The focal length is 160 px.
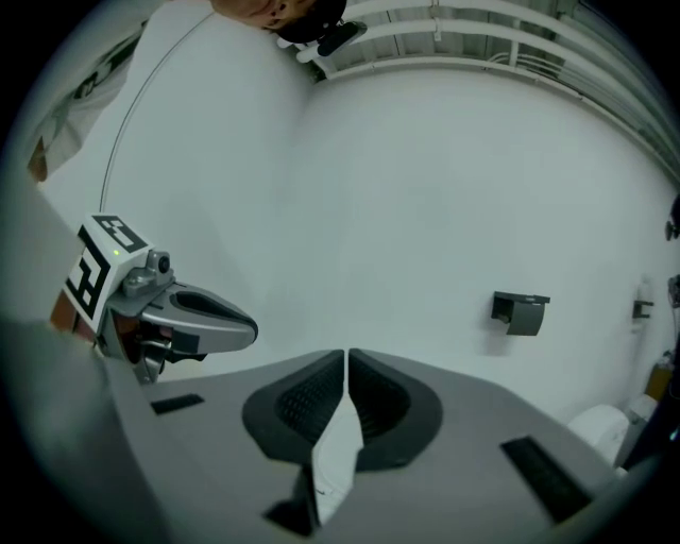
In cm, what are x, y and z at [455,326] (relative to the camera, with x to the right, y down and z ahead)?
(40.5, 20.1, 49.4)

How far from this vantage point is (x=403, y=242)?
58.7cm

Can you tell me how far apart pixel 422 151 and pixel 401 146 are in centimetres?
10.2

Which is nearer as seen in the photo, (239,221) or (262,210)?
(239,221)

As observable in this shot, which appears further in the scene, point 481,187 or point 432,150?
point 432,150

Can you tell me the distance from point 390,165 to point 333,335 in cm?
79.4

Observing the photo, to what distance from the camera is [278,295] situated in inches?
31.60

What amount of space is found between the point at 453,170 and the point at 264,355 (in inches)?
52.45

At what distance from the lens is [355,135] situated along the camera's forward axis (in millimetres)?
694

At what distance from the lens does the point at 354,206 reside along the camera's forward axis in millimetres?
674

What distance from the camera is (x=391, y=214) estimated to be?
0.610 m

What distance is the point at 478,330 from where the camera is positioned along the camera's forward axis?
45.8cm

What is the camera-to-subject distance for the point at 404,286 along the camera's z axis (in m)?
0.577

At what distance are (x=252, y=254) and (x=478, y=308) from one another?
1000 mm

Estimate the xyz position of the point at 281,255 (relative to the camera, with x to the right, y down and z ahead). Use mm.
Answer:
(-330, -83, 815)

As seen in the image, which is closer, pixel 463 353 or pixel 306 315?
pixel 463 353

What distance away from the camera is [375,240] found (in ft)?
2.064
